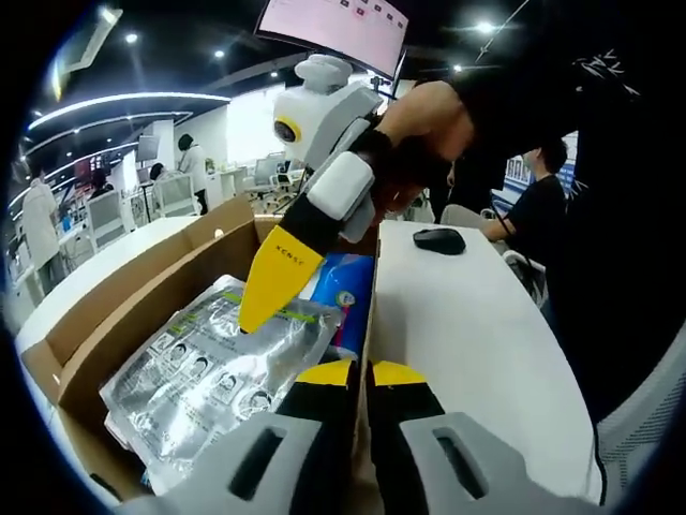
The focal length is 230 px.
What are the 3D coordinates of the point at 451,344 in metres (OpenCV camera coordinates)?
(0.093, 0.081, 0.194)

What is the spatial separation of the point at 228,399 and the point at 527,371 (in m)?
0.239

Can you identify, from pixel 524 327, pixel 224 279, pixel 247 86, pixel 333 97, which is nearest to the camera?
pixel 333 97

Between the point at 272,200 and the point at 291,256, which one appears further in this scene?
the point at 272,200

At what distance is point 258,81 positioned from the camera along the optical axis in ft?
10.333

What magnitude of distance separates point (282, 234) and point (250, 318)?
0.040 metres

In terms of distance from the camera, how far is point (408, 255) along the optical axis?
36.6cm

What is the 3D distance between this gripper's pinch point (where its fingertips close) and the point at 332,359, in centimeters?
1.4

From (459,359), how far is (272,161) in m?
4.254

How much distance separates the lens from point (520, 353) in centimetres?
17.2

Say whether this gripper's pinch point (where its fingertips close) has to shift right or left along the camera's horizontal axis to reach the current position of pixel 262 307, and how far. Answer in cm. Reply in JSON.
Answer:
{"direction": "left", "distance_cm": 3.8}

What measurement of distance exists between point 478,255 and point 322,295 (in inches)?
12.70

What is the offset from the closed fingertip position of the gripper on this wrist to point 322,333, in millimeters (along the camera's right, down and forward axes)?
(-18, -7, 8)

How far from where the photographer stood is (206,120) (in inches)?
143.01

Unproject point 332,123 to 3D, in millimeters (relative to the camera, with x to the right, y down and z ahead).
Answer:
(-15, -90, 129)

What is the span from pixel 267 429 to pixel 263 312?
52 millimetres

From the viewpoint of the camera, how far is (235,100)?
137.11 inches

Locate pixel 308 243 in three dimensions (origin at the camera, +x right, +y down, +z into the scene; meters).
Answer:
(-0.020, -0.008, 0.095)

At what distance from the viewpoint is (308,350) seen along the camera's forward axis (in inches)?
4.66

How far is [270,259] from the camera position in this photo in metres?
0.091

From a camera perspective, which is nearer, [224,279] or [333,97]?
[333,97]

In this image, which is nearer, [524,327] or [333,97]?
[333,97]

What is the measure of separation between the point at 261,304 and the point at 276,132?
13.6cm

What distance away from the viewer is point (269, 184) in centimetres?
366.3

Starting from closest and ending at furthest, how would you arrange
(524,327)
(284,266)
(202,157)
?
(284,266)
(524,327)
(202,157)

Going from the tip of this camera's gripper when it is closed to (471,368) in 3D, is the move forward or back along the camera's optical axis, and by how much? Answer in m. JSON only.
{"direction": "forward", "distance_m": 0.042}

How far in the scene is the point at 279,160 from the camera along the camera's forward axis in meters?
3.640
